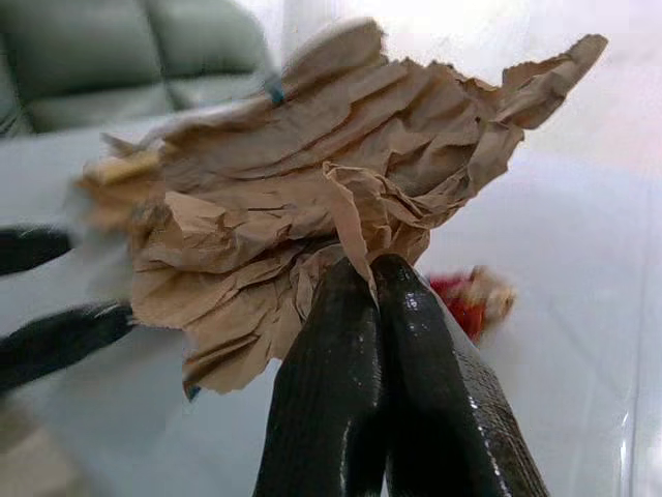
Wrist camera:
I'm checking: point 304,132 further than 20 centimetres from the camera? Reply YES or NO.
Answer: NO.
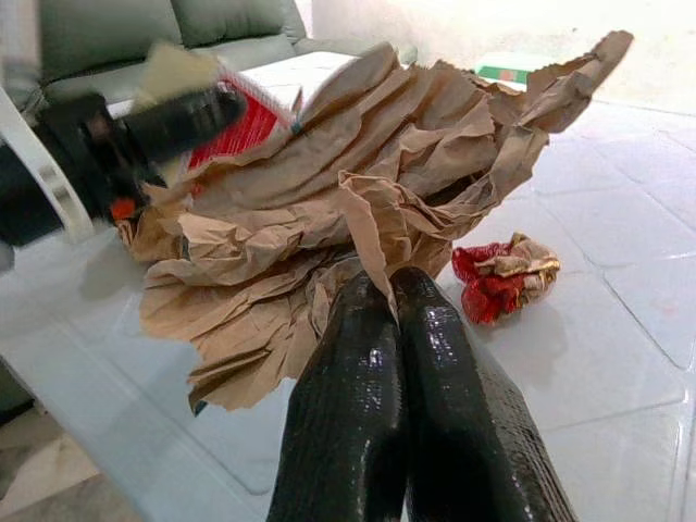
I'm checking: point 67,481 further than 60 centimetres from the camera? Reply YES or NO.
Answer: YES.
